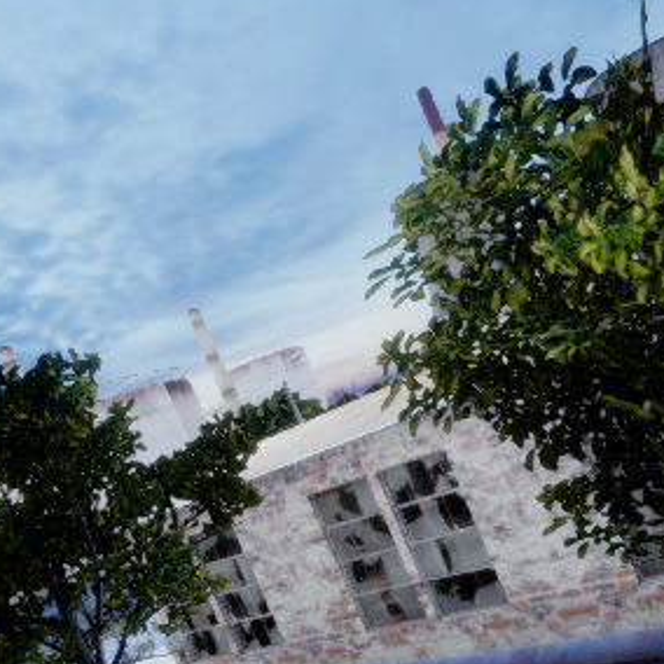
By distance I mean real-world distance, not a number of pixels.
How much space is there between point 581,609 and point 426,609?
329 cm

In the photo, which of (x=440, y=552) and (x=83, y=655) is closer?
(x=83, y=655)

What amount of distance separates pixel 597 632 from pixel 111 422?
27.5 feet

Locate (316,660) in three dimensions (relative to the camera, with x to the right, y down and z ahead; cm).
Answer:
(-28, 740, 1624)

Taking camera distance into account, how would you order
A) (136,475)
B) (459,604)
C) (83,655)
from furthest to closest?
(459,604), (83,655), (136,475)

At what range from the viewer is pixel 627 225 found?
338 cm

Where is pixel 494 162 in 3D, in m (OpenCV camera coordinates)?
(1.02, -1.01, 4.62)

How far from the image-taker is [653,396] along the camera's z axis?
11.2 ft

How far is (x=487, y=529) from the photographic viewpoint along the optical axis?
12.8 meters

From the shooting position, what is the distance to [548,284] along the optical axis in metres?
4.76

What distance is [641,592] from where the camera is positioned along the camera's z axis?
11.0m

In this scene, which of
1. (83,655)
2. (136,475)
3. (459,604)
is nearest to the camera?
(136,475)

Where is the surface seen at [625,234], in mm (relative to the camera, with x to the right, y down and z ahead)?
(1377, -441, 3378)

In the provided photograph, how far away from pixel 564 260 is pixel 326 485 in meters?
11.9

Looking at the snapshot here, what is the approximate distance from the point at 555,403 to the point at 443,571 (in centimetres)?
1065

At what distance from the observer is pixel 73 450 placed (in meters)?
11.1

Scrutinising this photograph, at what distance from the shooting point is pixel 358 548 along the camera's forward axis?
25.5 meters

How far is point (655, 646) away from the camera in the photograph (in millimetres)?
8704

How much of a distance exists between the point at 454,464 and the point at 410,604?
816cm

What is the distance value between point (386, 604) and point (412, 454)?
8815 millimetres

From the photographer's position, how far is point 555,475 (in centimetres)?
1173

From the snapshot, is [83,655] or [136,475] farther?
[83,655]
